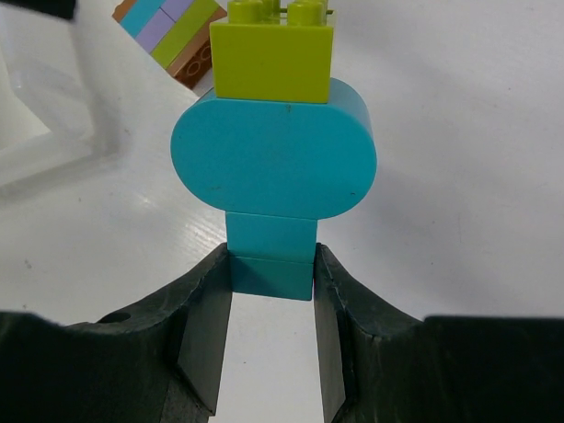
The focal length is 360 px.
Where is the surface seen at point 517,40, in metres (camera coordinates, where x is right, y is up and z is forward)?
(0.166, 0.121, 0.248)

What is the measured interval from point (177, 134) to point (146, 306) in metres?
0.048

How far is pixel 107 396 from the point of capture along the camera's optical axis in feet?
0.174

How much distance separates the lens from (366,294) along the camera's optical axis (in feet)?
0.307

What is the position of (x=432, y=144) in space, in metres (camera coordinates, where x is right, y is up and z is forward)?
(0.110, 0.049, 0.262)

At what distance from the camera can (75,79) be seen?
31.3 cm

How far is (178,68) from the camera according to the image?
0.271 meters

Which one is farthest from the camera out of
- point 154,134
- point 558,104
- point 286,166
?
point 154,134

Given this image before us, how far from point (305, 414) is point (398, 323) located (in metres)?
0.255

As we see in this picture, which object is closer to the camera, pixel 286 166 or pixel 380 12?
pixel 286 166

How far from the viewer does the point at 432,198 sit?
262mm

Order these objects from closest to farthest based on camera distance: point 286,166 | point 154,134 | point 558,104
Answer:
1. point 286,166
2. point 558,104
3. point 154,134

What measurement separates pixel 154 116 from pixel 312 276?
0.239m

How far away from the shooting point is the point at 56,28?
1.067ft

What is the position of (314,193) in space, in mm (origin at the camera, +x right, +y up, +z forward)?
(10, 5, 107)

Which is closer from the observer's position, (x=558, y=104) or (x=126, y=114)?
(x=558, y=104)

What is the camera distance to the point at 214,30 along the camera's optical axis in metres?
0.088

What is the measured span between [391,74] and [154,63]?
0.648 ft

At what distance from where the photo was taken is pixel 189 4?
0.268m

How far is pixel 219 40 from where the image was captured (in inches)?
3.49

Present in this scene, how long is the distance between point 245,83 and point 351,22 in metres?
0.220

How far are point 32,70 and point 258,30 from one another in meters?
0.249
